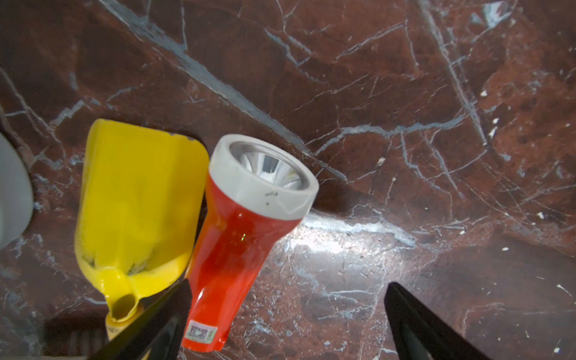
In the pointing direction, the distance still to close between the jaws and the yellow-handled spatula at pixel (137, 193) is 2.8 centimeters.
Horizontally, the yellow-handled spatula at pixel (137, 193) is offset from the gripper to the left.
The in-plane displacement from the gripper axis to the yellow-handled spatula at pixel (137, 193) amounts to 7.7 centimeters to the left and 3.5 centimeters up.
